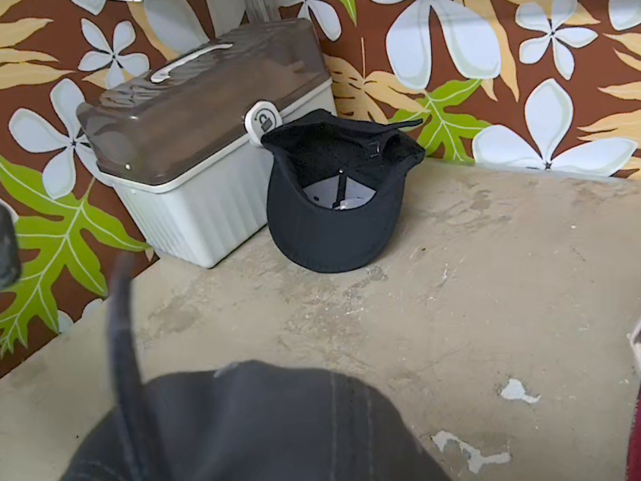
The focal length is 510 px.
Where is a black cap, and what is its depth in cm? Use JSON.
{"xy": [343, 160], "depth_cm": 74.8}
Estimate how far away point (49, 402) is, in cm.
57.7
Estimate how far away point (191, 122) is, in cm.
63.5
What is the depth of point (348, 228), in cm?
61.6
